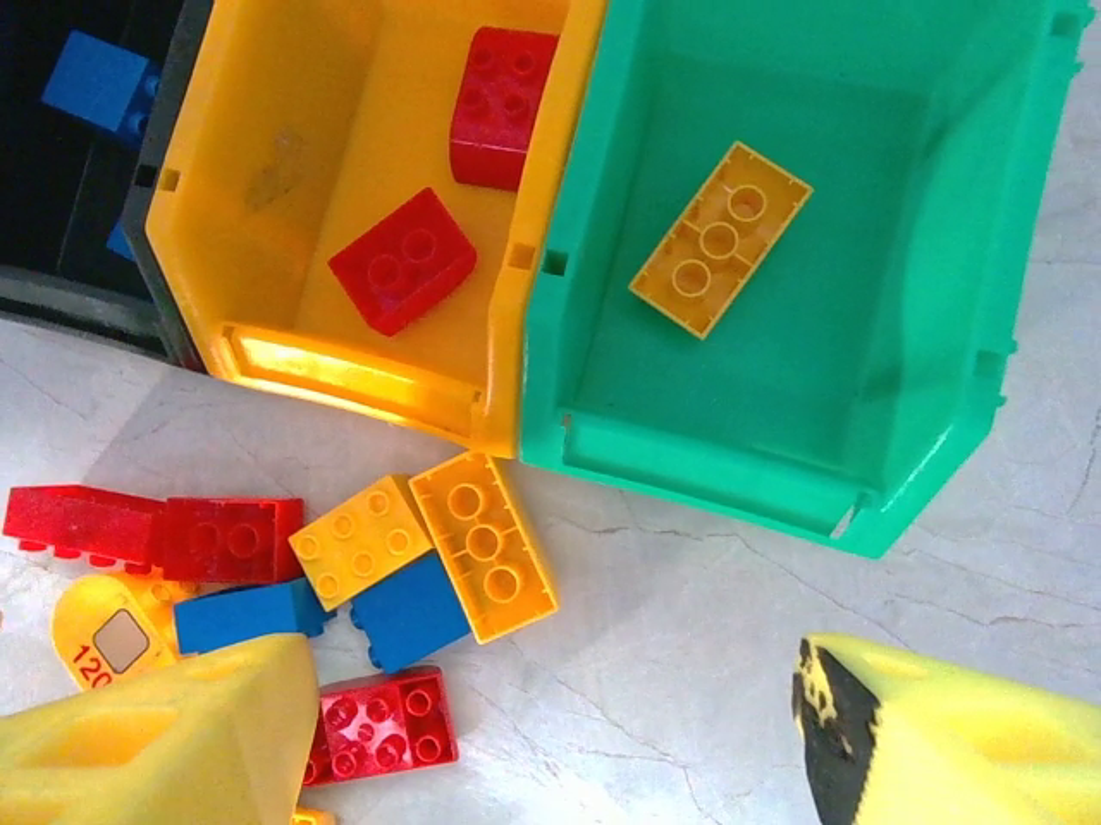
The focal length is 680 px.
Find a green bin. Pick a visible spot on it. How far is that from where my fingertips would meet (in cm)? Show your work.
Where the fingertips would meet: pixel (553, 669), depth ≈ 9.3 cm
Green bin: pixel (861, 258), depth ≈ 24.6 cm
Forward = object depth − fingertip depth = 24.6 − 9.3 = 15.3 cm
Right of the fingertips ≈ 11.5 cm
Down from the fingertips ≈ -9.2 cm
Distance = √(forward² + right² + down²) = √(15.3² + 11.5² + (-9.2)²) = 21.2 cm
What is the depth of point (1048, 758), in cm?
6.7
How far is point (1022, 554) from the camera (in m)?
0.232
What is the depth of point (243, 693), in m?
0.074
